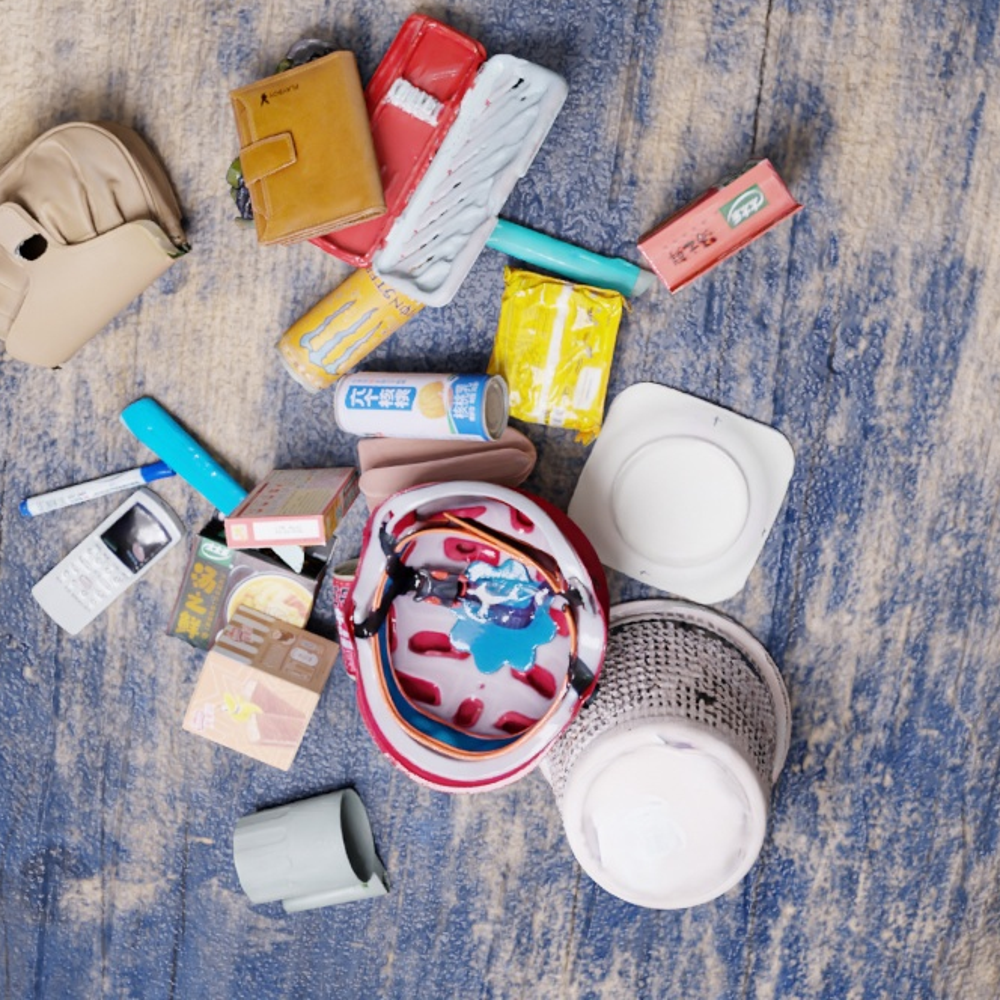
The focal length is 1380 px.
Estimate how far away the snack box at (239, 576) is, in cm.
119.8
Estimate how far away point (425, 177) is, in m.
1.04
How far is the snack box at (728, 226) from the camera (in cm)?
104.4
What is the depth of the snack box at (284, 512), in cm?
111.6
